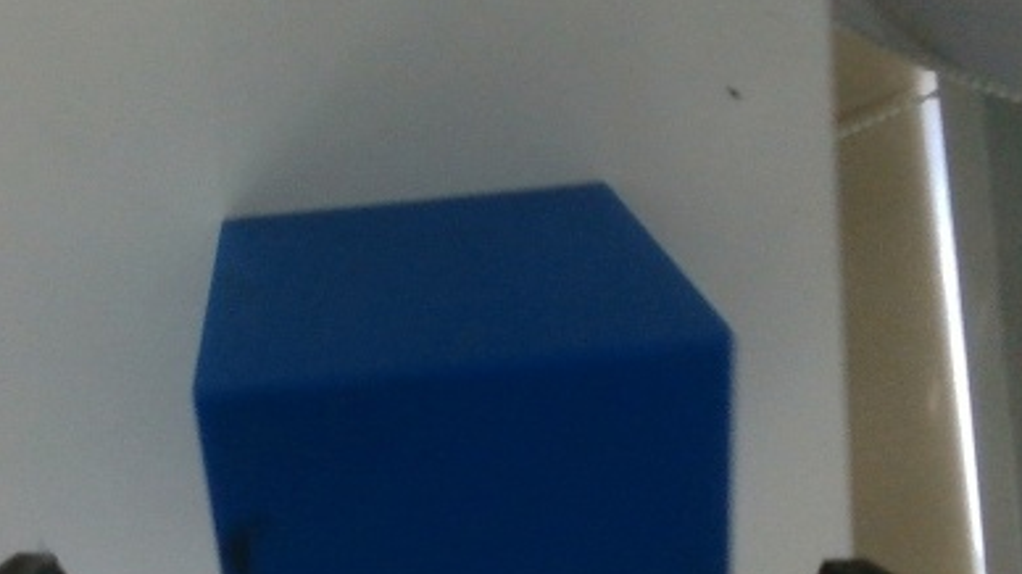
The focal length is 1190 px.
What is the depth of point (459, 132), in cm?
15.5
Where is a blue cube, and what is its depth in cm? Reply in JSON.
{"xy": [454, 472], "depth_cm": 11.2}
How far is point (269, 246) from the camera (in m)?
0.150
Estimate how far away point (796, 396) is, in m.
0.172
